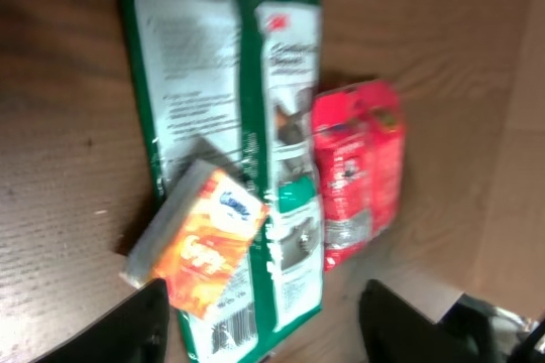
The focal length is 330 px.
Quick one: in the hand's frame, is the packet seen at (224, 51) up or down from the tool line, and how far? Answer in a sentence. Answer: In the gripper's frame, the packet seen at (224, 51) sits relative to its pointing line, up or down, at 6 cm up.
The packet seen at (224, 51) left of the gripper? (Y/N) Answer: Y
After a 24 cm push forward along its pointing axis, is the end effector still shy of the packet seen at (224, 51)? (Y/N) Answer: N
